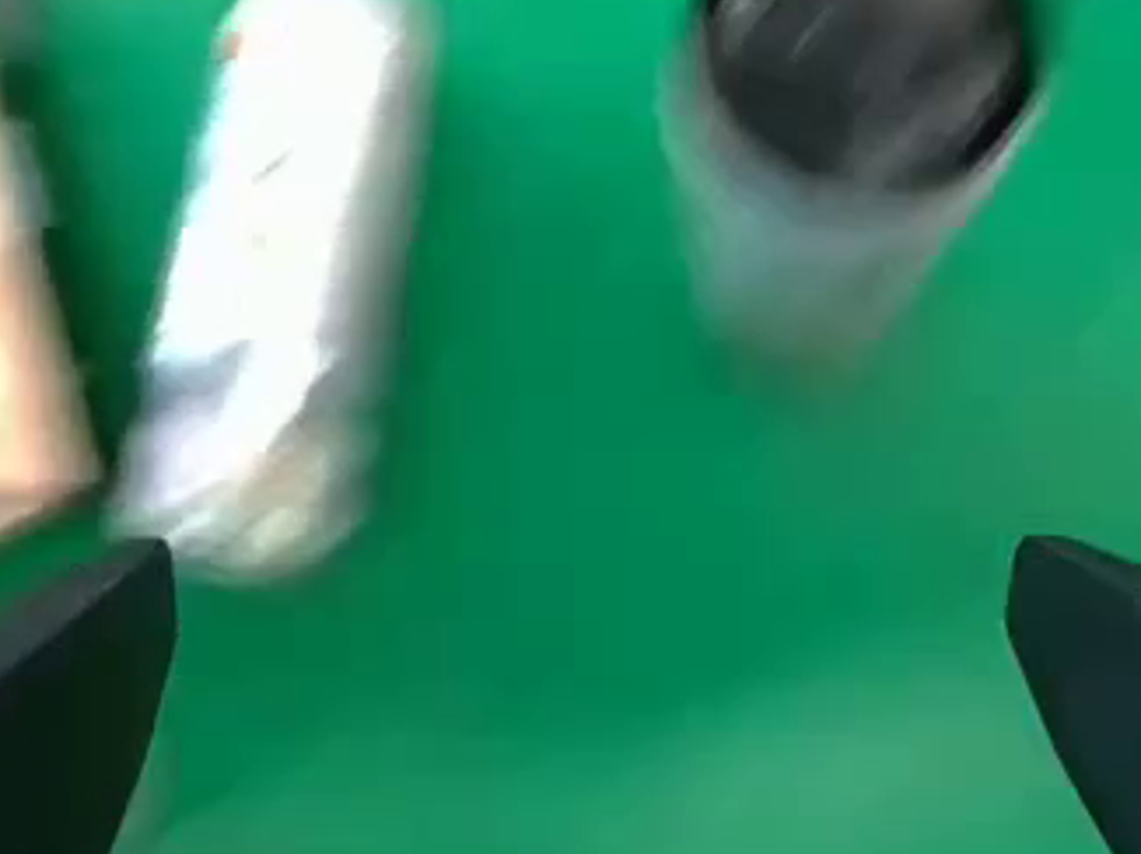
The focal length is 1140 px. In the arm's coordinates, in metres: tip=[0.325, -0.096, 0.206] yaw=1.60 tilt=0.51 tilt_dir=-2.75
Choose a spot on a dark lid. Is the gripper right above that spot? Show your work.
Dark lid: at (862, 1)
Spot straight below the gripper: (707, 568)
Offset right in the picture ~ 0.034 m
Offset up in the picture ~ 0.103 m
Picture right, in the arm's axes = (cos(yaw), sin(yaw)) = (cos(1.60), sin(1.60)) = (-0.029, 1.000)
Picture up, in the arm's axes = (-sin(yaw), cos(yaw)) = (-1.000, -0.029)
Move = offset right * picture right + offset up * picture up = 0.034 * (-0.029, 1.000) + 0.103 * (-1.000, -0.029) = (-0.104, 0.031) m
Target = tip + move = (0.325, -0.096) + (-0.104, 0.031) = (0.221, -0.065) m
Length of the move = sqrt((-0.104)**2 + 0.031**2) = 0.109 m
Lined up (within 0.02 m)? 0.109 >= 0.02, so no
